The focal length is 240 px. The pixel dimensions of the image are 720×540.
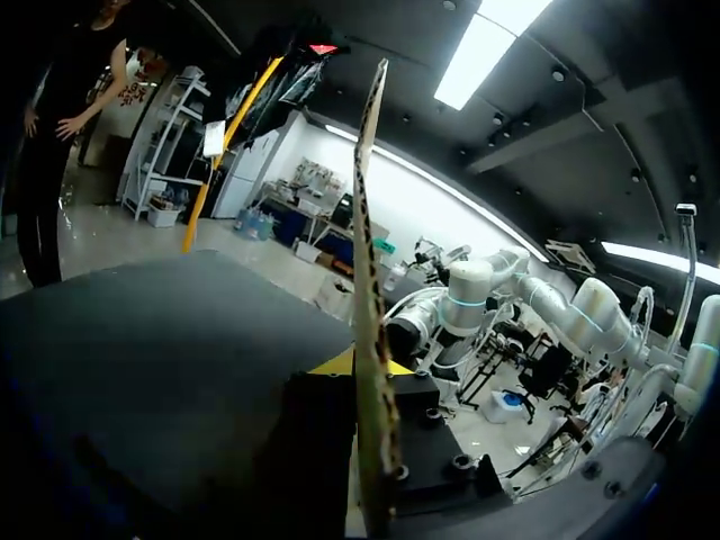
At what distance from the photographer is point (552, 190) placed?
122.81 inches

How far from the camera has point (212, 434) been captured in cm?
20.4

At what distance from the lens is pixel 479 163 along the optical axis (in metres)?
3.556

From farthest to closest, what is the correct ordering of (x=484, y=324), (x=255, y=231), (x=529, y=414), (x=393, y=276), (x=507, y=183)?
(x=507, y=183) > (x=255, y=231) > (x=529, y=414) > (x=484, y=324) > (x=393, y=276)

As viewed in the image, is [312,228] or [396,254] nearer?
[312,228]

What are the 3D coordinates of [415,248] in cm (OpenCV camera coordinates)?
(110.6, -32.4, 479.8)

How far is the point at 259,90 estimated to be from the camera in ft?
2.854

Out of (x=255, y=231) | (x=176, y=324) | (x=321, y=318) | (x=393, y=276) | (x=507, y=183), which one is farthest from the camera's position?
(x=507, y=183)

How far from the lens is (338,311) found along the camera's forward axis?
2386mm

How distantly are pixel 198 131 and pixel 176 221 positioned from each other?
1276 mm

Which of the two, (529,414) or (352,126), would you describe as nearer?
(529,414)

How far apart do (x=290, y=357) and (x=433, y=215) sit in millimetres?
4869

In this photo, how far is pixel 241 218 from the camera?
3.552 metres

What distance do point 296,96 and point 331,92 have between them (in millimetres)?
4318

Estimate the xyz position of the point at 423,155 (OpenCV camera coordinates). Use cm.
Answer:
(123.4, -216.2, 430.3)

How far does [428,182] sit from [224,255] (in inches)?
189.72

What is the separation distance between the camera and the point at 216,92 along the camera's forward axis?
604 mm

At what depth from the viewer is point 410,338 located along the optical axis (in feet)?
1.317

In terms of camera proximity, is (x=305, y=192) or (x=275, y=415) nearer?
(x=275, y=415)

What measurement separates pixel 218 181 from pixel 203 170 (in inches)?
21.00

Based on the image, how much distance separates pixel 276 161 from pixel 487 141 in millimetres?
4075

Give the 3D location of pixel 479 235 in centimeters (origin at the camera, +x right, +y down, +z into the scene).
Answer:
(265.8, -63.4, 487.5)

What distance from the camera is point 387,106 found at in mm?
3897
